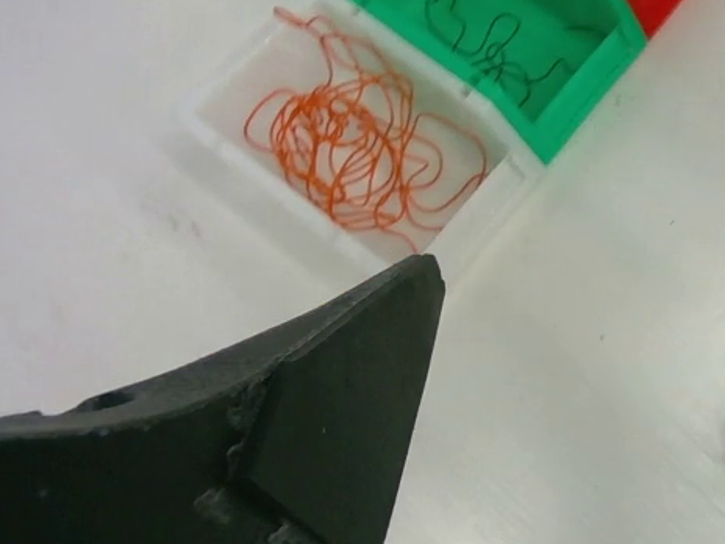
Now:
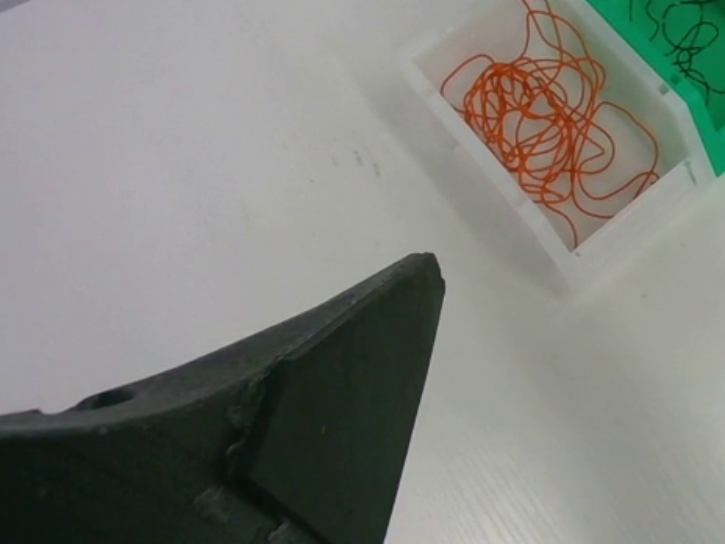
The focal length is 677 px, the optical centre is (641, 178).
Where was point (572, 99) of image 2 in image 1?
[383, 117]
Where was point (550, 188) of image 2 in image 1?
[382, 211]
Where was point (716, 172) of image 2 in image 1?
[543, 161]
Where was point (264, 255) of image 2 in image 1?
[85, 346]
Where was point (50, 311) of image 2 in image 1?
out of view
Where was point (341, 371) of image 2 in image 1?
on the gripper
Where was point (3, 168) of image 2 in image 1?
out of view
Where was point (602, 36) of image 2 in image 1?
[394, 49]
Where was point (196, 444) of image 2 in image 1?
on the gripper
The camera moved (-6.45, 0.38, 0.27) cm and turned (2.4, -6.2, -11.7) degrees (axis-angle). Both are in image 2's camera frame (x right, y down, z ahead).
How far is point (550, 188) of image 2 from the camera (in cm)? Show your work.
Same point in image 1: (382, 211)
Lens distortion: small
With the camera's turn undone = (382, 211) rotated by (-2.4, 6.2, 11.7) degrees = (458, 193)
Parallax in x = 458 - 550 = -92 px
Pixels from centre = 458 - 641 = -183 px
Depth = (focal length * move right - pixels from centre * move ahead) / parallax = (677 * (-6.45) - (-183) * 0.27) / (-92) = (-4366.65 - (-49.41)) / (-92) = -4317.24 / (-92) = 46.9 cm
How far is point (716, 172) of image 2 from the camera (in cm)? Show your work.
Same point in image 1: (543, 161)
Lens distortion: small
With the camera's turn undone = (543, 161) rotated by (-2.4, 6.2, 11.7) degrees = (619, 177)
Parallax in x = 619 - 716 = -97 px
Pixels from centre = 619 - 641 = -22 px
Depth = (focal length * move right - pixels from centre * move ahead) / parallax = (677 * (-6.45) - (-22) * 0.27) / (-97) = (-4366.65 - (-5.94)) / (-97) = -4360.71 / (-97) = 45.0 cm
